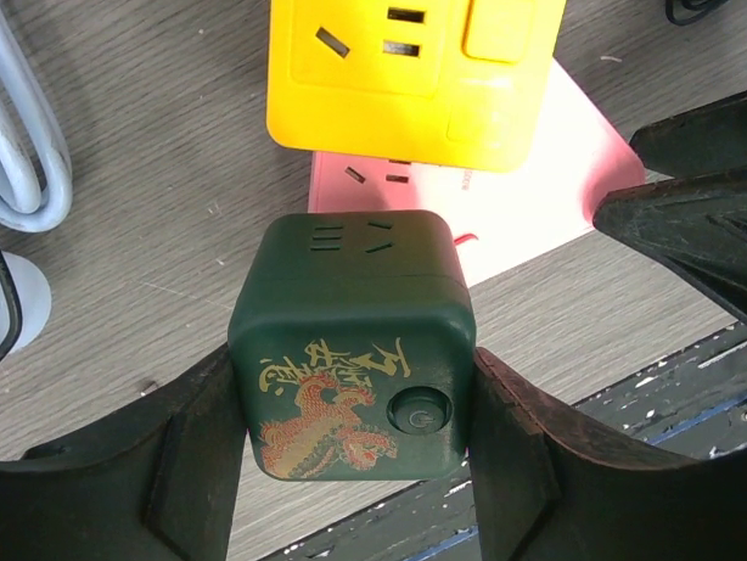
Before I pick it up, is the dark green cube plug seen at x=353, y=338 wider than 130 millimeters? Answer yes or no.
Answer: No.
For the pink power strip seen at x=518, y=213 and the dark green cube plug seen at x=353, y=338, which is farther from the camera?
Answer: The pink power strip.
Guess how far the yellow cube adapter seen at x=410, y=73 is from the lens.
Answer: Approx. 11 centimeters.
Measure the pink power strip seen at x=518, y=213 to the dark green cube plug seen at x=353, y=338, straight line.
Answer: Approx. 10 centimeters.
